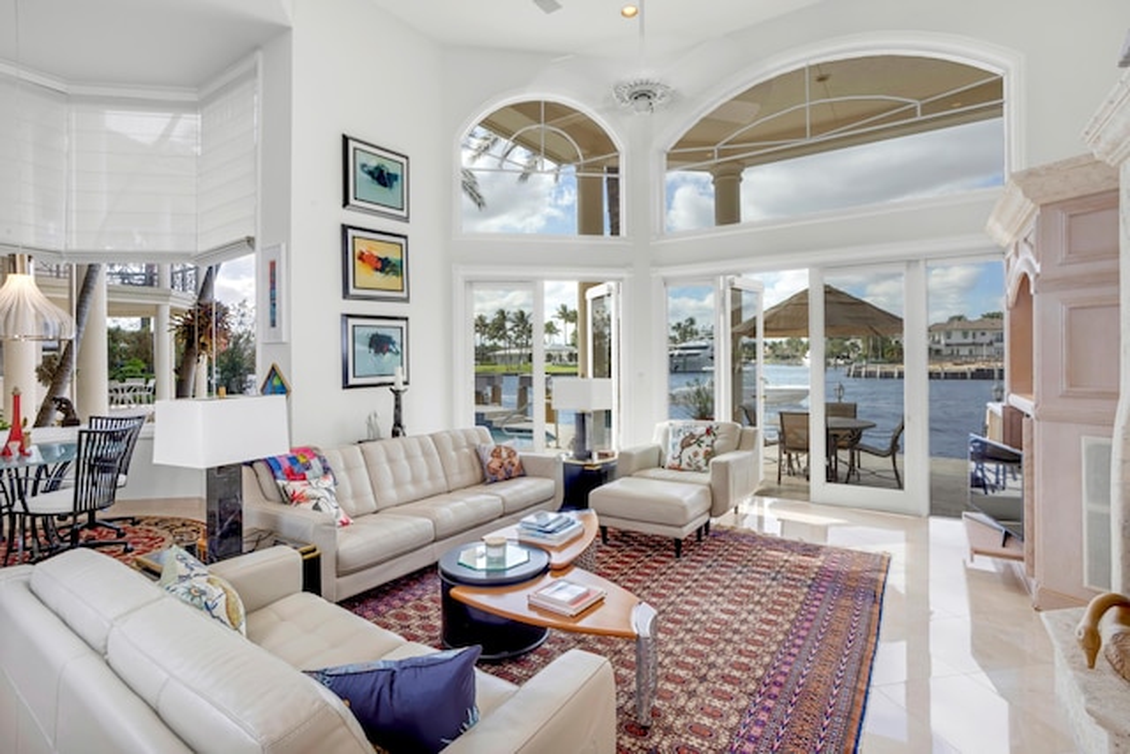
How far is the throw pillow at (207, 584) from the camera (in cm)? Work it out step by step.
Endpoints: (158, 558), (245, 620)
Physical span ≈ 33.5 cm
Apparent span = √((245 - 158)² + (620 - 558)²) = 107 px
Focal length ≈ 590 px
Depth = focal length × physical span / apparent span = 590 × 33.5 / 107 = 184.7 cm
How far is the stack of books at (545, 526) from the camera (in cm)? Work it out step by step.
Endpoints: (516, 528), (582, 528)
Physical span ≈ 36.1 cm
Apparent span = 582 - 516 = 66 px
Depth = focal length × physical span / apparent span = 590 × 36.1 / 66 = 322.7 cm
